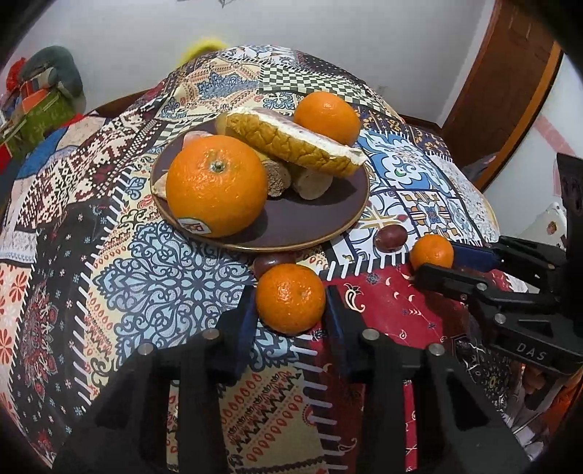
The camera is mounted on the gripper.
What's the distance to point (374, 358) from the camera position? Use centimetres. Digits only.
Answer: 6.3
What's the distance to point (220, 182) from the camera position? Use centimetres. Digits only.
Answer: 10.6
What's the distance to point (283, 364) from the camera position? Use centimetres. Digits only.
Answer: 10.0
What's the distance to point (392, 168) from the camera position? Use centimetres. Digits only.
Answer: 22.5
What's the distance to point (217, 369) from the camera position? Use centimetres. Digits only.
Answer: 6.2
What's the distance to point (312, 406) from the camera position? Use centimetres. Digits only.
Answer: 8.5
